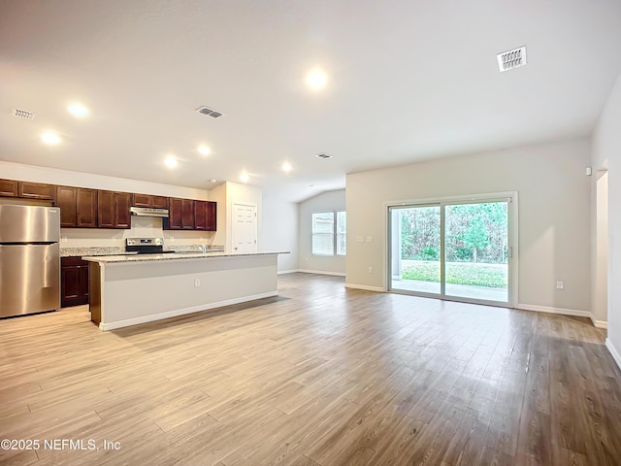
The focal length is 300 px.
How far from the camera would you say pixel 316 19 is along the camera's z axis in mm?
2254

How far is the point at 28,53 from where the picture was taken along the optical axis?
2658mm

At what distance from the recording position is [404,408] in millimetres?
2148

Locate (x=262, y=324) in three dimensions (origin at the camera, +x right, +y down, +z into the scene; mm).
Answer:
(-673, 1284, 4180)

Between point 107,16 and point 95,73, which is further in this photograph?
point 95,73

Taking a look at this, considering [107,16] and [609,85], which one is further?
[609,85]

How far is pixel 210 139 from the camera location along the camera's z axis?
16.1 feet

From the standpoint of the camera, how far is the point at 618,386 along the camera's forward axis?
2.47m

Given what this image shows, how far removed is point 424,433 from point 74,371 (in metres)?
3.03

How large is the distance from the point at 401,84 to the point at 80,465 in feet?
12.9

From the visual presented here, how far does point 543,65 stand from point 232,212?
6.63 metres

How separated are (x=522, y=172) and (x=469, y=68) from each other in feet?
10.2

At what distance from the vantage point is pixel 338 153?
570 cm

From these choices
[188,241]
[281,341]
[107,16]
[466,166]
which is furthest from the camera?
[188,241]

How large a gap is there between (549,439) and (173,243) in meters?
7.51

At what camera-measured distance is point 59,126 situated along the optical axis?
427cm

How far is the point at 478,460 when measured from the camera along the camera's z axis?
5.38 feet

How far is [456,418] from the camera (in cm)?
202

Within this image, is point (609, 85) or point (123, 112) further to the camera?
point (123, 112)

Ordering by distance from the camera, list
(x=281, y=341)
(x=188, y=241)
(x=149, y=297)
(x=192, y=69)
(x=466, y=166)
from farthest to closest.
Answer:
(x=188, y=241) → (x=466, y=166) → (x=149, y=297) → (x=281, y=341) → (x=192, y=69)

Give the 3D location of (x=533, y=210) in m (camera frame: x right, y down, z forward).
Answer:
(3.71, -0.38, 4.98)

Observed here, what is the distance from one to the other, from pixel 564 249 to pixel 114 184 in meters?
8.54

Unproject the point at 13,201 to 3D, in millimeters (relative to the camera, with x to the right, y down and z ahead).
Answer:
(-5182, -549, 5199)
